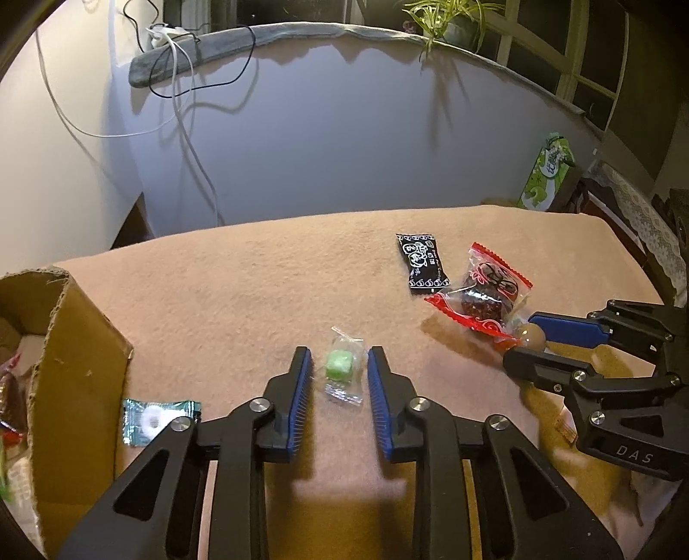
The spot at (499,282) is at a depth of 5.1 inches.
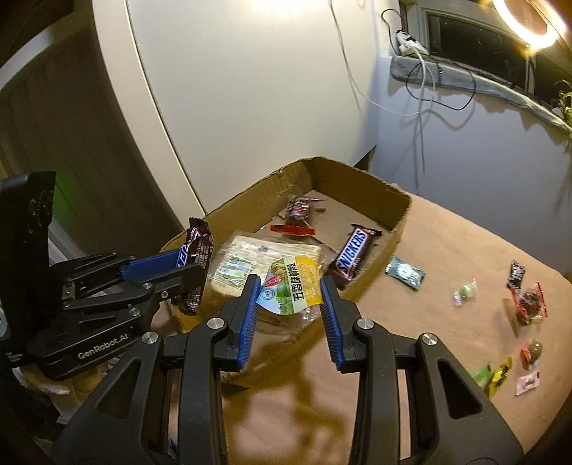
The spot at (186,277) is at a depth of 5.5 inches.
